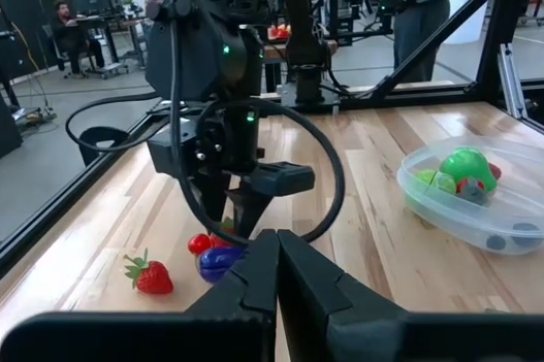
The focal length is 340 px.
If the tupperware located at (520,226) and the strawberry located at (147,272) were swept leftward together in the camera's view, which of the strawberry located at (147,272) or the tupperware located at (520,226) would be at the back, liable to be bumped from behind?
the tupperware
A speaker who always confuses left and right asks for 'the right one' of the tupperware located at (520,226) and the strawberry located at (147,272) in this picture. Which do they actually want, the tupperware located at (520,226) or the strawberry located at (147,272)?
the strawberry
